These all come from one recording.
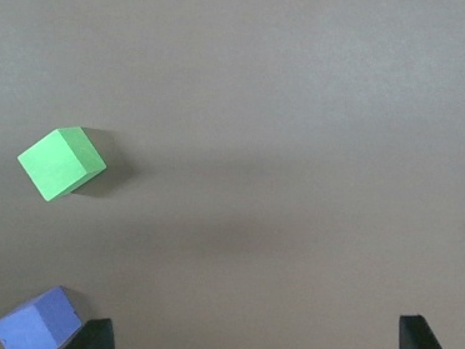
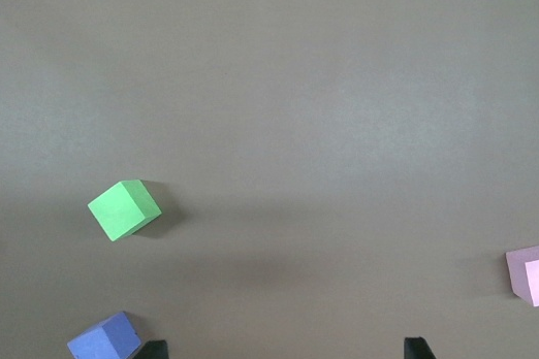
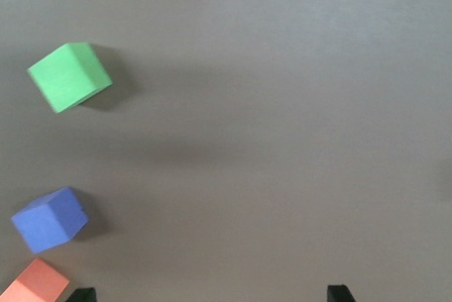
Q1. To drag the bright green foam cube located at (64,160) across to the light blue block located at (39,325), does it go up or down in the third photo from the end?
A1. down

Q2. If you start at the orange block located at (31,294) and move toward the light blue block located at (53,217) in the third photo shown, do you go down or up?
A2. up

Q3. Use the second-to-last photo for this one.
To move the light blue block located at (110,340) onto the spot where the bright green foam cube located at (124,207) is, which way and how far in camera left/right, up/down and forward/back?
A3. 1.2 in right; 7.3 in up; 0.9 in back

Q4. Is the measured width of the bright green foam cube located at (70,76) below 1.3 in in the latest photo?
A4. nope

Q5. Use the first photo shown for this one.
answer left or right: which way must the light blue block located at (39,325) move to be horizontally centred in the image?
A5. right

